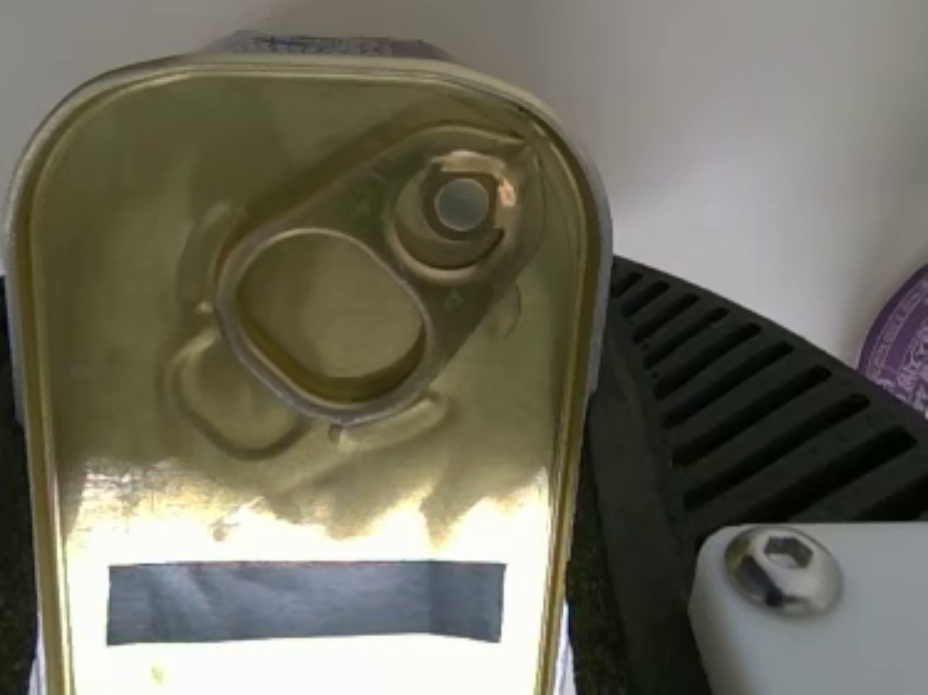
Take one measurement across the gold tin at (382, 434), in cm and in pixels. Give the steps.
Physical size ≈ 5.0 cm
Edges: (28, 434), (579, 434)
Size in pixels = 579 − 28 = 551 px
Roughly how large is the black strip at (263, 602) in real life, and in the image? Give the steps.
Physical size ≈ 3.7 cm
Edges: (110, 604), (502, 601)
Size in pixels = √((502 − 110)² + (604 − 601)²) = 392 px
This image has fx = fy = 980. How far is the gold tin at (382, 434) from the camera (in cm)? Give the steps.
Depth = focal length × physical size / size in pixels = 980 × 5.0 / 551 = 8.9 cm
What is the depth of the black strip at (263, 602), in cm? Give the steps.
Depth = focal length × physical size / size in pixels = 980 × 3.7 / 392 = 9.2 cm
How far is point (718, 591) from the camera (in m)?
0.061
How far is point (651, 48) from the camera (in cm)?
14.1
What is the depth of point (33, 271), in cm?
8.4
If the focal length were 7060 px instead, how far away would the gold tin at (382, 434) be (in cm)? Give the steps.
Depth = focal length × physical size / size in pixels = 7060 × 5.0 / 551 = 64.1 cm
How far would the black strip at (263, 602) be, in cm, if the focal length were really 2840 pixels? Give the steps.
Depth = focal length × physical size / size in pixels = 2840 × 3.7 / 392 = 26.8 cm
